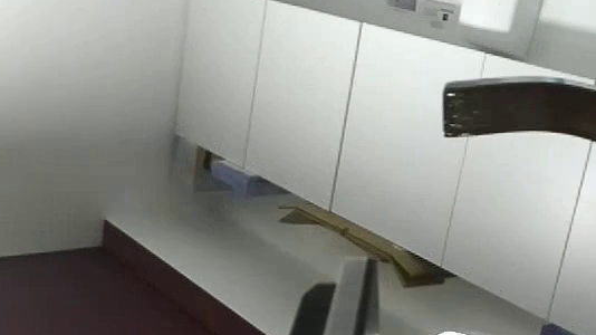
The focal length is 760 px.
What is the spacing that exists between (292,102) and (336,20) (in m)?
0.386

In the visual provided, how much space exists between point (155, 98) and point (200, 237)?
691 millimetres

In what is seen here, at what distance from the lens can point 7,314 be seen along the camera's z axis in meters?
3.040

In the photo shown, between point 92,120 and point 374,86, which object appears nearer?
point 374,86

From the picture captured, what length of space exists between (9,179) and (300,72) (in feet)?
4.393

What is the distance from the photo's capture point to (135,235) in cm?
354.4

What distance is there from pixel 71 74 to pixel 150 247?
2.640 feet

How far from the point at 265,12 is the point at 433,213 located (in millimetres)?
1199

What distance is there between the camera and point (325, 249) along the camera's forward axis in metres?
3.287

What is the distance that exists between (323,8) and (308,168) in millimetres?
800

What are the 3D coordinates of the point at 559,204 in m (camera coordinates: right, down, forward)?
(0.775, 0.111, 2.172)

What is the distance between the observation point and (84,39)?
3467mm

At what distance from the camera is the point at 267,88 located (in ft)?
10.623

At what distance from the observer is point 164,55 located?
12.094 feet

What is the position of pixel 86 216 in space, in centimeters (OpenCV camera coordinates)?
(-93.9, 22.7, 371.1)

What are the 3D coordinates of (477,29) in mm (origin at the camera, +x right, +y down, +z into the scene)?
(634, -489, 2652)

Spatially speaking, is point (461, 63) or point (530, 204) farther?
point (461, 63)

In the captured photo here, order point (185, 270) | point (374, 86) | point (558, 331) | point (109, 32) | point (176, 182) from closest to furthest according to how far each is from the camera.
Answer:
point (558, 331), point (374, 86), point (185, 270), point (109, 32), point (176, 182)

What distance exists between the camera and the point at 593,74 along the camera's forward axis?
237.3cm

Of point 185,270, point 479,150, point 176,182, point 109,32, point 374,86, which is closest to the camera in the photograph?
point 479,150

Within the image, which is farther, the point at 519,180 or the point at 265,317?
the point at 265,317

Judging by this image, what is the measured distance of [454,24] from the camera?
9.300ft

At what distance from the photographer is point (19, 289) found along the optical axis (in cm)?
325.9
